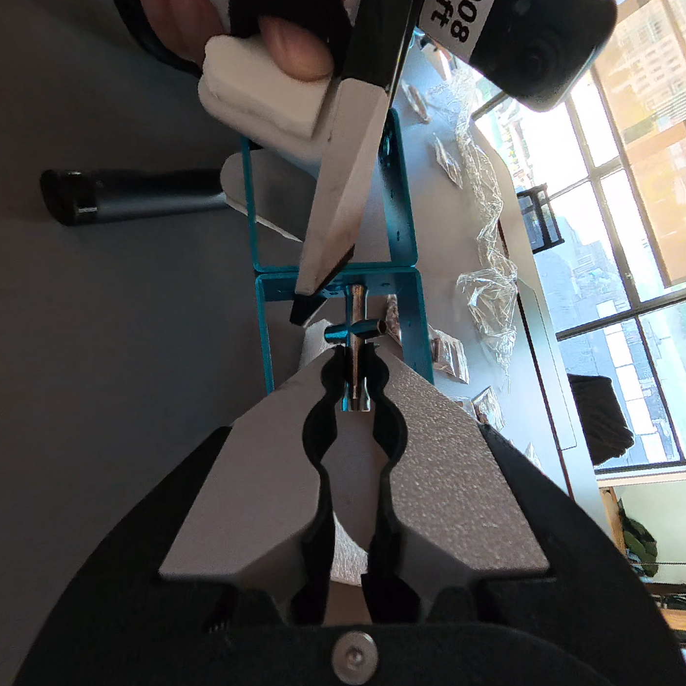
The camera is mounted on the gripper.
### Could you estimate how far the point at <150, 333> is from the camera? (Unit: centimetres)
Roughly 15.0 cm.

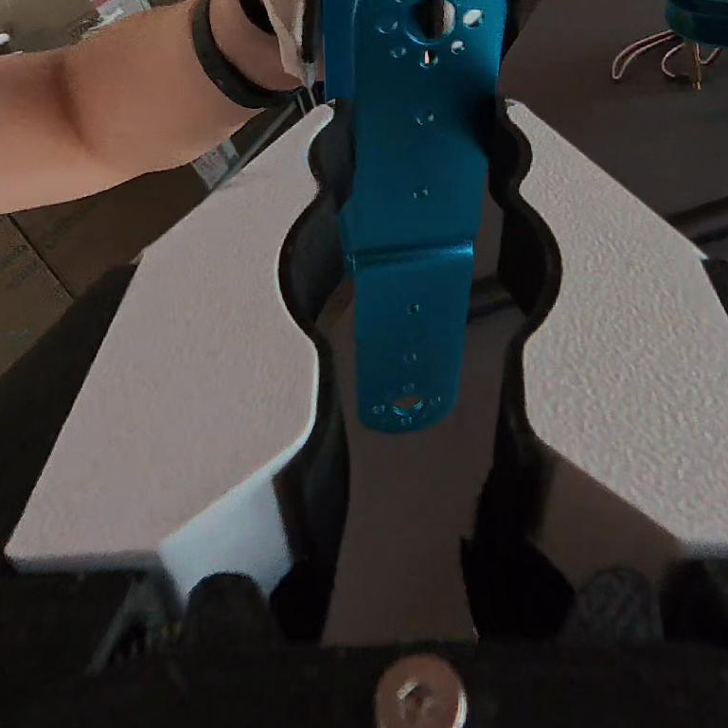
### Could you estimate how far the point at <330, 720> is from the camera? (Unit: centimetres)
Roughly 5.7 cm.

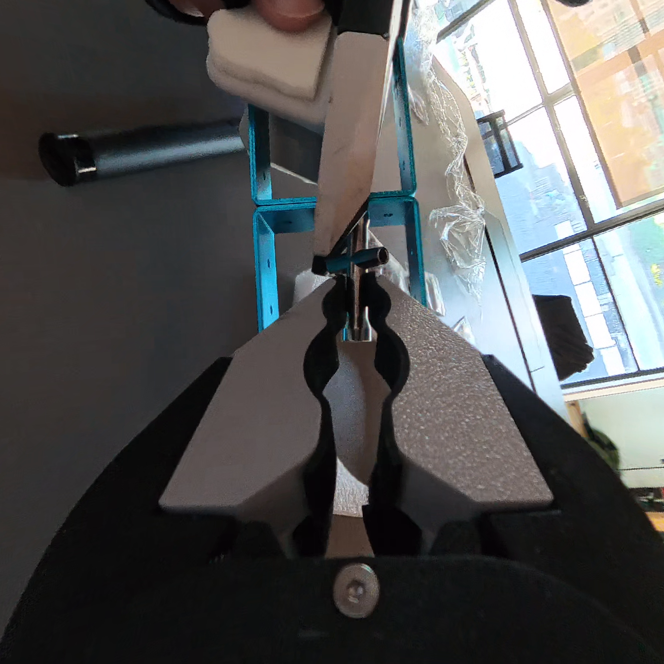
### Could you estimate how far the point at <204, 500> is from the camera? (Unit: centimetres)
Roughly 6.8 cm.

